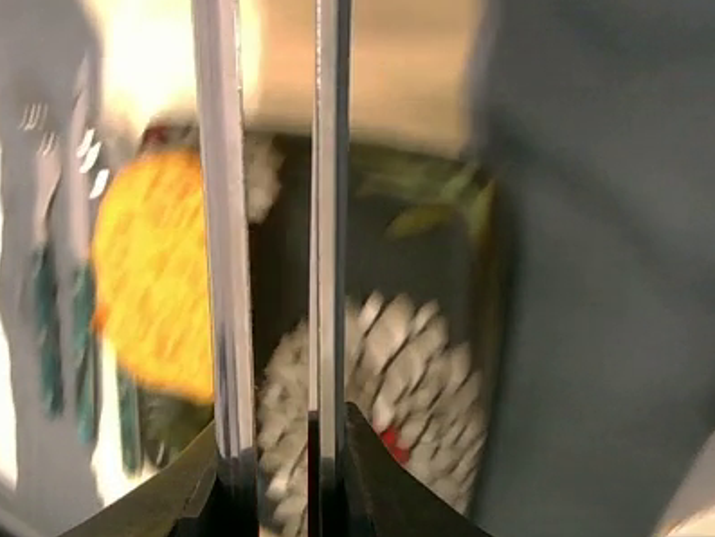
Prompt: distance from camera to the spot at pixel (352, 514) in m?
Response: 0.094m

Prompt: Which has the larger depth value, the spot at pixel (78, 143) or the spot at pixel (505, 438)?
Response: the spot at pixel (78, 143)

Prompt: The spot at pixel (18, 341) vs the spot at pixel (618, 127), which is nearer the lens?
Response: the spot at pixel (618, 127)

